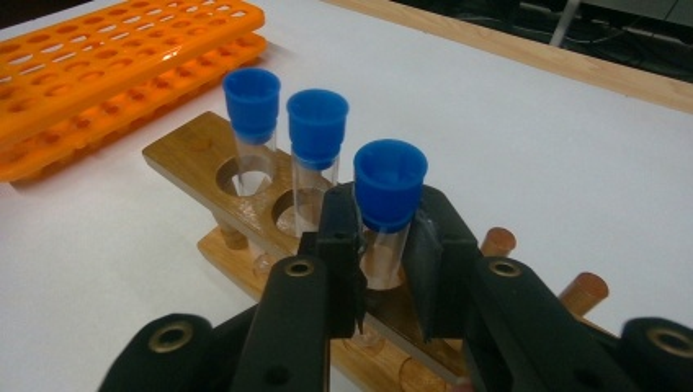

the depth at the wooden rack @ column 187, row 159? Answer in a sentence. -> The range from the camera to the wooden rack @ column 187, row 159 is 140 mm.
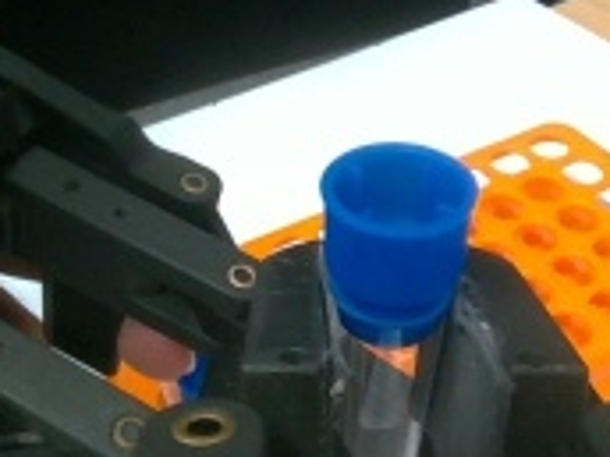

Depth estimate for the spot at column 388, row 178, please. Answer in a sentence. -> Looking through the camera, the spot at column 388, row 178 is about 81 mm away.
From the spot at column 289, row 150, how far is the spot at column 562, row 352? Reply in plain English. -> Straight-line distance, the spot at column 289, row 150 to the spot at column 562, row 352: 388 mm.
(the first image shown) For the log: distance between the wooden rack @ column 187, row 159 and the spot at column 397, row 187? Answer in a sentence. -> The real-world distance between the wooden rack @ column 187, row 159 and the spot at column 397, row 187 is approximately 100 mm.
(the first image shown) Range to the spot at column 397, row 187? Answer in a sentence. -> The distance between the lens and the spot at column 397, row 187 is 74 mm.
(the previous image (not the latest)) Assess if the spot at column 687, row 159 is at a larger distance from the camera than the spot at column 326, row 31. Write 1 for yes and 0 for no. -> 0
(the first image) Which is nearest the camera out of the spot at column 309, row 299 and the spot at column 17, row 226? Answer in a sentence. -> In the comparison between the spot at column 309, row 299 and the spot at column 17, row 226, the closer to the camera is the spot at column 309, row 299.
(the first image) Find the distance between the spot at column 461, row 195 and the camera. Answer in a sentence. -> The picture puts the spot at column 461, row 195 at a depth of 238 mm.
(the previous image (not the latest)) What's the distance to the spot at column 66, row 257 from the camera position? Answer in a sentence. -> The distance between the camera and the spot at column 66, row 257 comes out to 211 mm.
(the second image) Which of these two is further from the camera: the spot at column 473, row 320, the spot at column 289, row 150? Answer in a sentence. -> Ranking the spot at column 473, row 320 and the spot at column 289, row 150 by depth, the farther comes out as the spot at column 289, row 150.
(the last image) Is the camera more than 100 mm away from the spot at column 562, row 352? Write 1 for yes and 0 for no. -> 0
